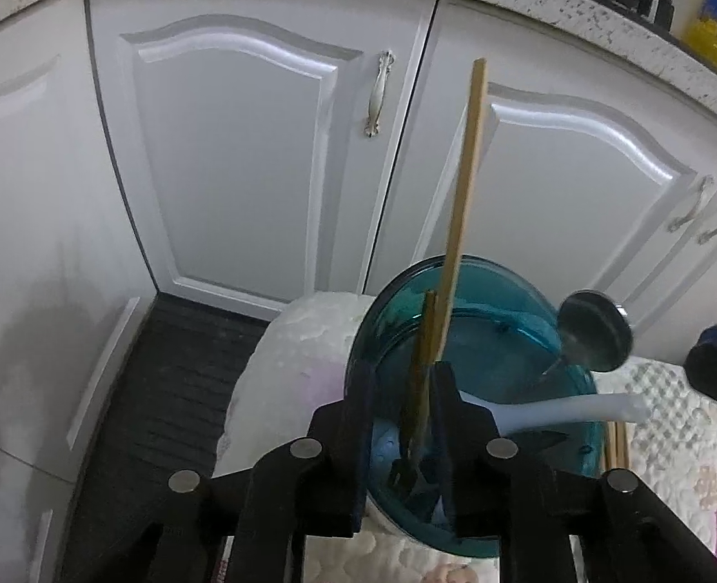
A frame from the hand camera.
<question>How far is the metal ladle near (595, 327) away from the teal container near (559, 388)?</question>
<answer>4.2 cm</answer>
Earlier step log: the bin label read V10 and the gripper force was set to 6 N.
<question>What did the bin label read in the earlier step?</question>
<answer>It read V10.</answer>
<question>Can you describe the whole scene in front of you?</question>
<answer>A teal, see-through container holding several utensils, including a long wooden stick and a pale-handled item, stands on a whitish quilted cover. My black gripper reaches in from the bottom of the view. Behind are white cupboards with metal handles, a speckled countertop and a dark floor.</answer>
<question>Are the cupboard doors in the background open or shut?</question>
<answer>They are shut.</answer>
<question>distance camera the teal container near (559, 388)</question>
<answer>17.1 cm</answer>
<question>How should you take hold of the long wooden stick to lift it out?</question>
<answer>Grip it gently along its exposed upper part and lift it straight up so the other utensils and the container don't tip.</answer>
